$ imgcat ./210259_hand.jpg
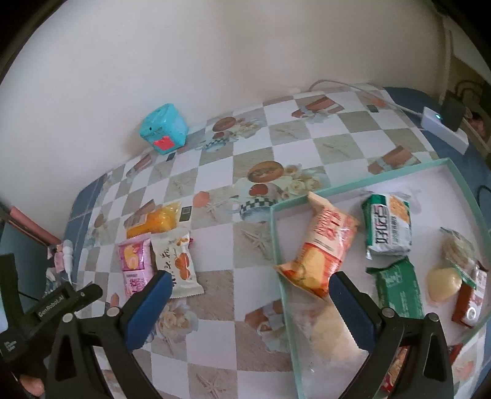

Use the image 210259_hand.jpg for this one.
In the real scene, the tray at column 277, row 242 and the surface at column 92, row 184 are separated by 681 mm, point to point.
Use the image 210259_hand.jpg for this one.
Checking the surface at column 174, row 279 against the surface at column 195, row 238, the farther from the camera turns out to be the surface at column 195, row 238.
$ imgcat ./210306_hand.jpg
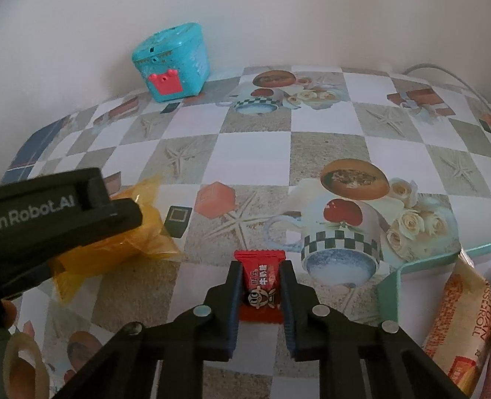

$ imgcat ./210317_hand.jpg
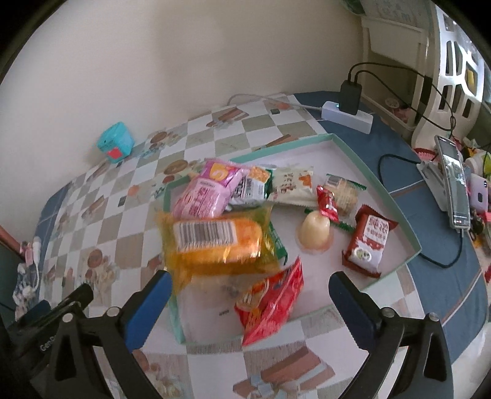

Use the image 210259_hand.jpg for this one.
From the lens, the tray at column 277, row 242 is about 195 mm away.
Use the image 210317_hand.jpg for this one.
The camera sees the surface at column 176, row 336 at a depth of 171 mm.
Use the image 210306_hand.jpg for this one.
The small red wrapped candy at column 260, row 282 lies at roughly 106 mm from the camera.
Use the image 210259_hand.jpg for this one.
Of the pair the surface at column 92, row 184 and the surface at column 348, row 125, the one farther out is the surface at column 92, row 184.
